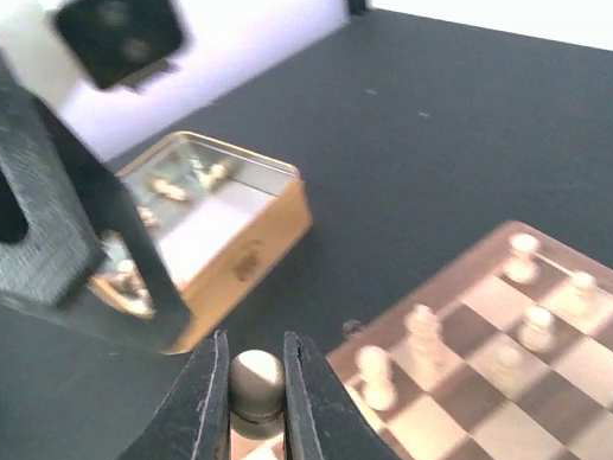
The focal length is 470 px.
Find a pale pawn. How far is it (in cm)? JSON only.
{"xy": [257, 383], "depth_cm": 7.9}
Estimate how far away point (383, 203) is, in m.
0.421
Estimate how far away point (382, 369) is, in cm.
23.9
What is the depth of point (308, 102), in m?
0.595
